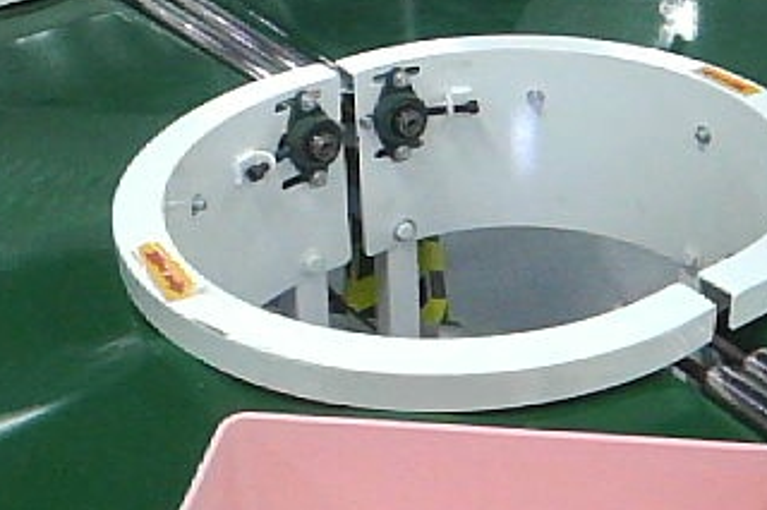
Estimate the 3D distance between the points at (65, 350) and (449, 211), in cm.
56.4
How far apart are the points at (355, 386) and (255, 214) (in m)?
0.447
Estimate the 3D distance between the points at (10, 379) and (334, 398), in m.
0.250
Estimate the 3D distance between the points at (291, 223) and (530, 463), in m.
0.661
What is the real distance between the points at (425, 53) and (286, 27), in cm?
26.7
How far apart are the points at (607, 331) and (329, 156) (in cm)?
48.9
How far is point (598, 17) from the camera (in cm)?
150.2
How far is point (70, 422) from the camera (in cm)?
80.2
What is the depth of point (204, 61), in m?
1.360
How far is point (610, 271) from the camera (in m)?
2.409
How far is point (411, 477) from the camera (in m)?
0.650
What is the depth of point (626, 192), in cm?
133.2
